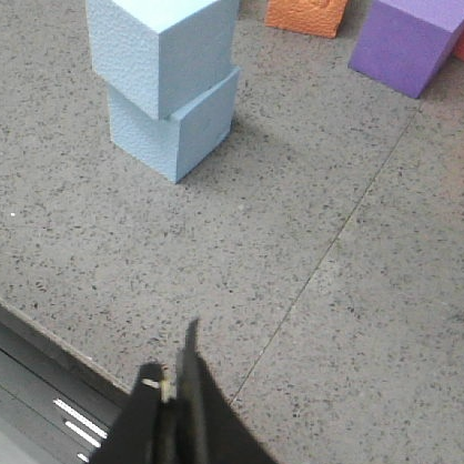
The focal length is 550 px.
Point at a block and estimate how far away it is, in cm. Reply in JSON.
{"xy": [161, 52], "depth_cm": 27.8}
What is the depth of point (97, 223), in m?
0.347
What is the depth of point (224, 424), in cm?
8.6
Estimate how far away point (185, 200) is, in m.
0.361
